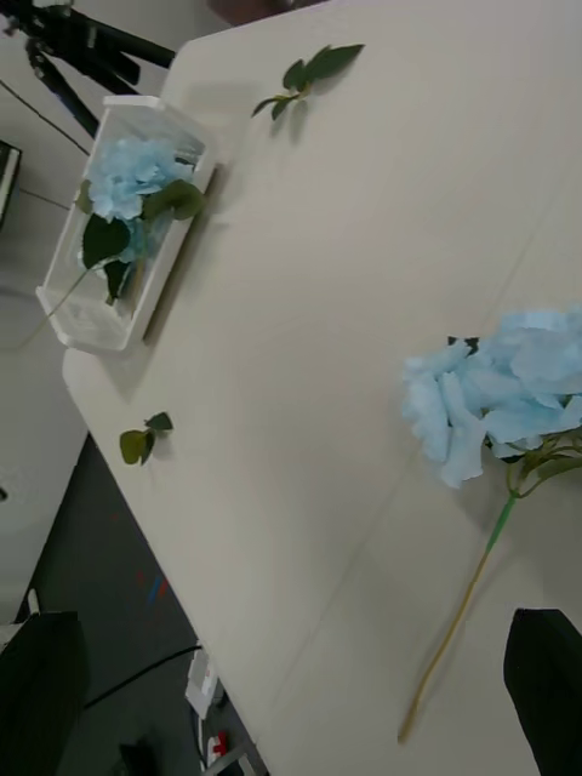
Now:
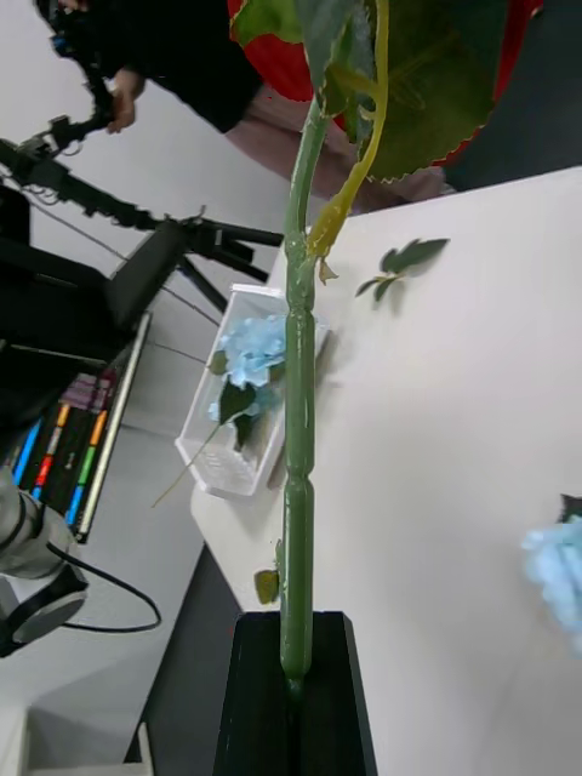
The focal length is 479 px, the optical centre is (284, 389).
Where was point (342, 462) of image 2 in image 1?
[222, 313]
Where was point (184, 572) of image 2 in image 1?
[72, 448]
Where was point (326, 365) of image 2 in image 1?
[214, 204]
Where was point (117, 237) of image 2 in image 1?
out of view
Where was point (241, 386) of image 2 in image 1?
[108, 217]
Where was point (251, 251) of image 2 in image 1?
[137, 68]
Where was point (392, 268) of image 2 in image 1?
[296, 84]
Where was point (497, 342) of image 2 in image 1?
[402, 170]
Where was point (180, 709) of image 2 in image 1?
[69, 574]
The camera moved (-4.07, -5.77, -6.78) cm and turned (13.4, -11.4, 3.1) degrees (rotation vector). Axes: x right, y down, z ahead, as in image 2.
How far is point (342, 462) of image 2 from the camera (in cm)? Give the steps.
Match in image 1: (222, 313)
Lens distortion: small
Corrected for the turn = (222, 313) rotated by (-13.4, 11.4, -3.1) degrees = (317, 427)
Shift in y = 427 - 462 = -35 px
Pixels from centre = 427 - 389 = 38 px
Depth = (focal length × move down - pixels from centre × move ahead) / shift = (479 × (-5.77) - 38 × (-6.78)) / (-35) = (-2763.83 - (-257.64)) / (-35) = -2506.19 / (-35) = 71.6 cm
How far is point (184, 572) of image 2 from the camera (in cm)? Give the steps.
Match in image 1: (72, 448)
Lens distortion: small
Corrected for the turn = (72, 448) rotated by (-13.4, 11.4, -3.1) degrees = (176, 569)
Shift in x = 176 - 184 = -8 px, too small to triangulate
Depth by eye ≈ 287.7 cm
